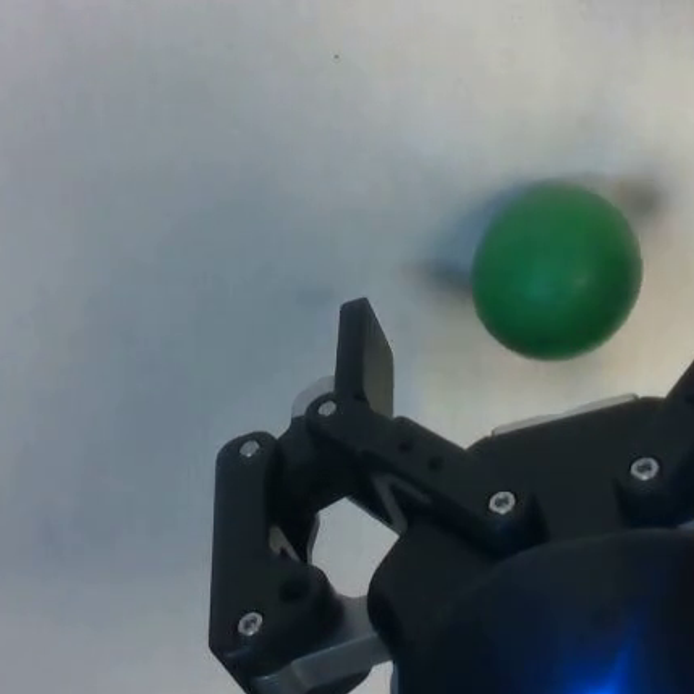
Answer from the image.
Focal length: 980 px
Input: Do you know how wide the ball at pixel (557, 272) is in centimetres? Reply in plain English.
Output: Somewhere near 4.1 cm.
